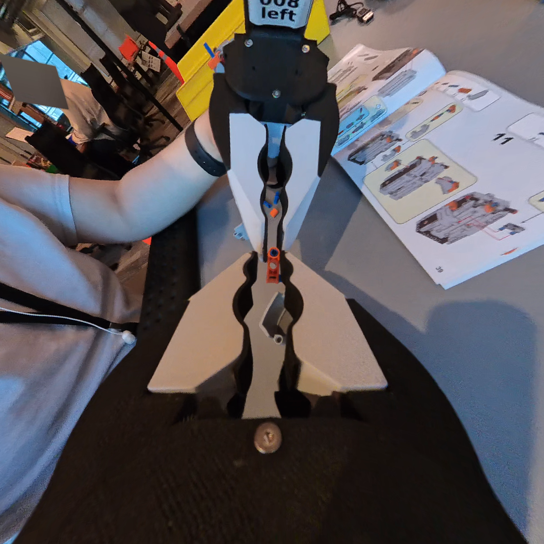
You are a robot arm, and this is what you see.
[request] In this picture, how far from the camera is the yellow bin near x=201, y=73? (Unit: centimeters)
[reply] It's 39.8 cm away.
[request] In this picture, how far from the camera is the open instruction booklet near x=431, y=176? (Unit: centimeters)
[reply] It's 19.2 cm away.
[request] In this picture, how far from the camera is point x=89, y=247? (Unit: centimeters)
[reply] It's 292.4 cm away.
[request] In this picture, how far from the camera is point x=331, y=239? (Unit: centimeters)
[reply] It's 22.2 cm away.
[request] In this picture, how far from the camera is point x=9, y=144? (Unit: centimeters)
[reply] It's 444.6 cm away.
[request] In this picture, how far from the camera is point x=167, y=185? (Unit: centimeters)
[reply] It's 33.0 cm away.
